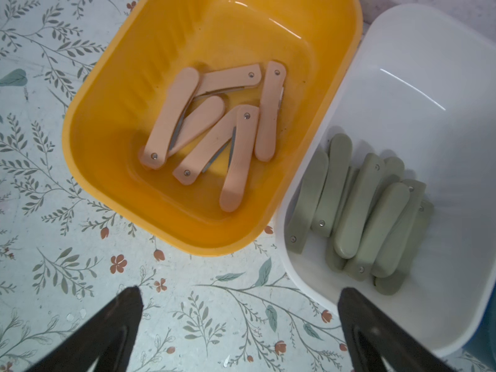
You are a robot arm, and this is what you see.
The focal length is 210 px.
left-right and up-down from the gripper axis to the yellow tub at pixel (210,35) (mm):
left by 35, then up by 120
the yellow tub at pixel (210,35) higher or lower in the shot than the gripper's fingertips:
higher
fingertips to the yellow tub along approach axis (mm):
208
